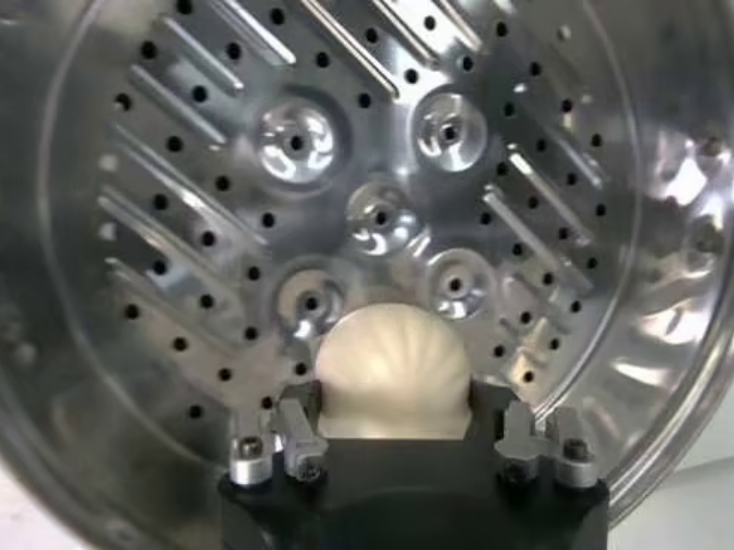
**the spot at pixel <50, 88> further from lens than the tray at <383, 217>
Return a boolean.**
False

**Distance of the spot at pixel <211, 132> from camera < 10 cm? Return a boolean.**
False

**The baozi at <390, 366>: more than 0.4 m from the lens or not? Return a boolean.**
False

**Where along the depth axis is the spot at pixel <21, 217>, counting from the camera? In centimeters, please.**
17.7 cm

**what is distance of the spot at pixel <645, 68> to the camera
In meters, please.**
0.225 m

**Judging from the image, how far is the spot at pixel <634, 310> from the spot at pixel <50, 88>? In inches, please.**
10.4 in

